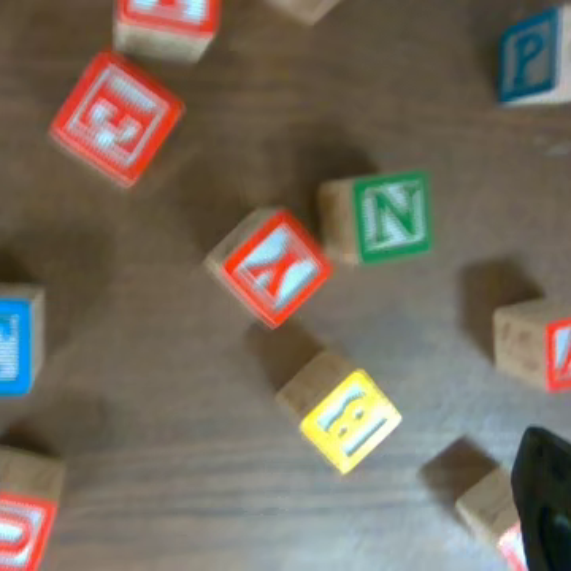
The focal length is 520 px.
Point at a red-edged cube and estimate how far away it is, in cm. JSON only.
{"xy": [165, 29], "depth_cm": 15.9}
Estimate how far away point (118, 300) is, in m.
0.199
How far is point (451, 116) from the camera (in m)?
0.218
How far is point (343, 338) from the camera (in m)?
0.222
